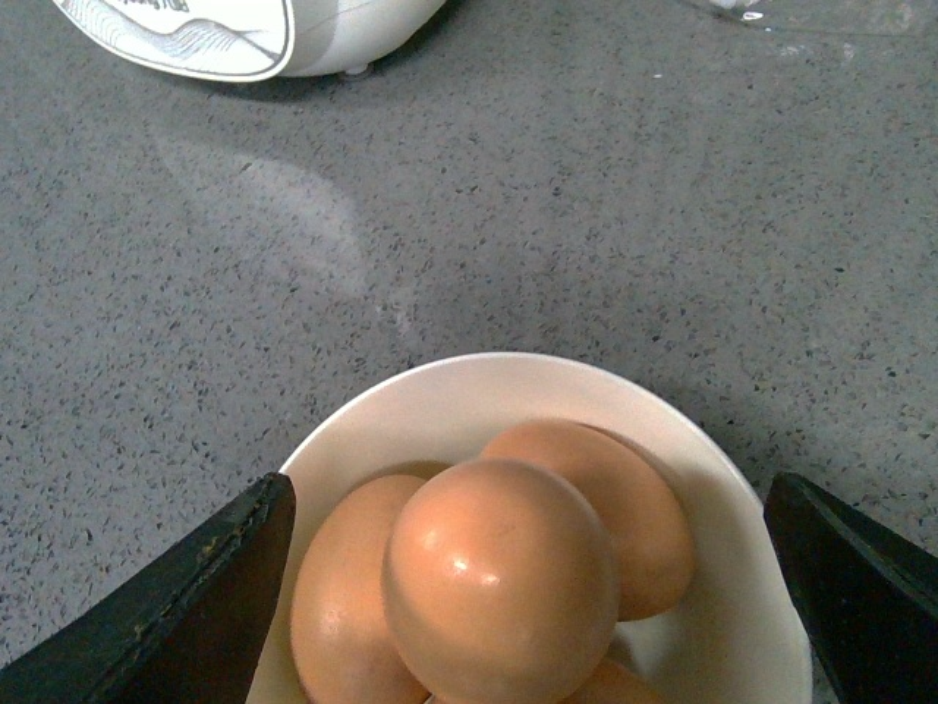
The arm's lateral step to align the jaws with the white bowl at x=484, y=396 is 0.4 cm to the left.
